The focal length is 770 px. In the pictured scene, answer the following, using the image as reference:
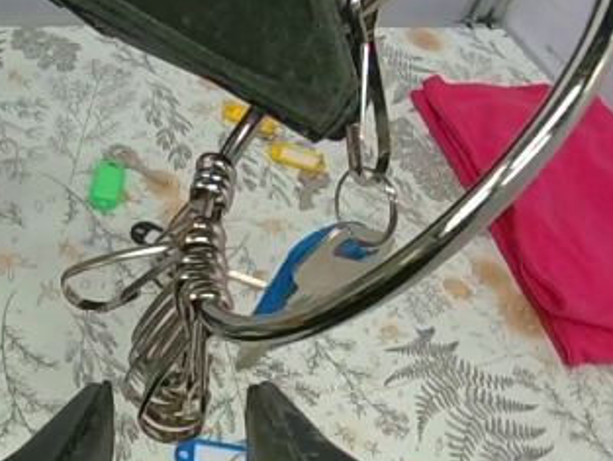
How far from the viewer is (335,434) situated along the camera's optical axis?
46.8 centimetres

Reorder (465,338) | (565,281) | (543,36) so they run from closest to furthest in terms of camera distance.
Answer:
1. (465,338)
2. (565,281)
3. (543,36)

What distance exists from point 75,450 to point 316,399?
39.2 cm

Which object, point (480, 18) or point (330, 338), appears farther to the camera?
point (480, 18)

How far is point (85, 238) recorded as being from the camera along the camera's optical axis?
0.511 m

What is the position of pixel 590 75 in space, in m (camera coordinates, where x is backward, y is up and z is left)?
(-0.092, 0.017, -0.031)

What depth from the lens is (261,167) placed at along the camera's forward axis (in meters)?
0.622

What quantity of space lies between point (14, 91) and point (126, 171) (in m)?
0.118

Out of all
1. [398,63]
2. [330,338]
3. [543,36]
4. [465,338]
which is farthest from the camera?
[543,36]

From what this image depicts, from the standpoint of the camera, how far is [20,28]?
2.134ft

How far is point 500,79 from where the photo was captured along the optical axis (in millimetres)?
846

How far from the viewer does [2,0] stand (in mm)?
708

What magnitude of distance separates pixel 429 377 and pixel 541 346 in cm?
10.6

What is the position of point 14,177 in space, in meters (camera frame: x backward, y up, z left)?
(-0.527, 0.038, 0.207)

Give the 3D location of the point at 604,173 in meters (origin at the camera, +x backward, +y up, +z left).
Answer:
(-0.727, 0.047, -0.257)

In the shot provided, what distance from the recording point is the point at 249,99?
158 mm

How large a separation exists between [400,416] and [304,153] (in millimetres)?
245

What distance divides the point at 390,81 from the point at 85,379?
0.459m

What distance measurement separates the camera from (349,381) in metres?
0.500

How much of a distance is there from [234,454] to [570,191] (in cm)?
40.7

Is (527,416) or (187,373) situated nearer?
(187,373)

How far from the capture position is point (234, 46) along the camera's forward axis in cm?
15.6
